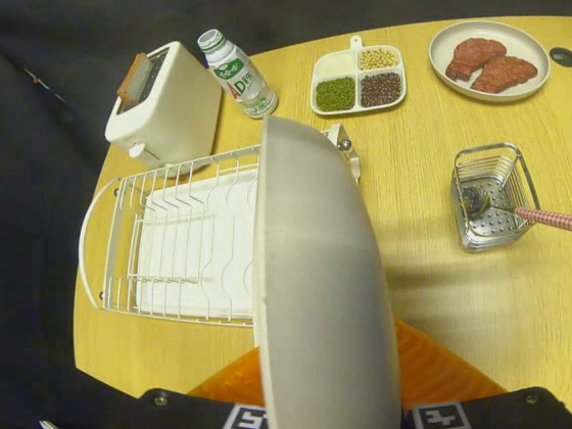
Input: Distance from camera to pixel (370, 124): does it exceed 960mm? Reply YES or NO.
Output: NO
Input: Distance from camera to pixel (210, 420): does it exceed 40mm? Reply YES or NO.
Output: YES
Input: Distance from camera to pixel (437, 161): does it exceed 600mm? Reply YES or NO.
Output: NO
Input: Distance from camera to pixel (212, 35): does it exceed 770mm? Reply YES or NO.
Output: NO
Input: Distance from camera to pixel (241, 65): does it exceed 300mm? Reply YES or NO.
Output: YES
